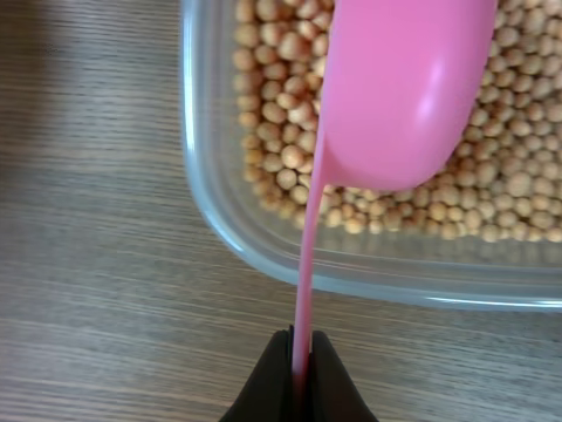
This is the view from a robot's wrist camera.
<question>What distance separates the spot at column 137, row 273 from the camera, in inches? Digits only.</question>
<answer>7.7</answer>
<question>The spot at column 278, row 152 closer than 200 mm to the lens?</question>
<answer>Yes</answer>
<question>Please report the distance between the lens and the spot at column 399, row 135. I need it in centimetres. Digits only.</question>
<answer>9.6</answer>
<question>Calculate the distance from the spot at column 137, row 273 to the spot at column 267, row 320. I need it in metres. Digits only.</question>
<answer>0.070</answer>
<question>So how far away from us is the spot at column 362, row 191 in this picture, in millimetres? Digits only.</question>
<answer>133</answer>
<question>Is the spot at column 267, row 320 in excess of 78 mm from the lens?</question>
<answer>Yes</answer>
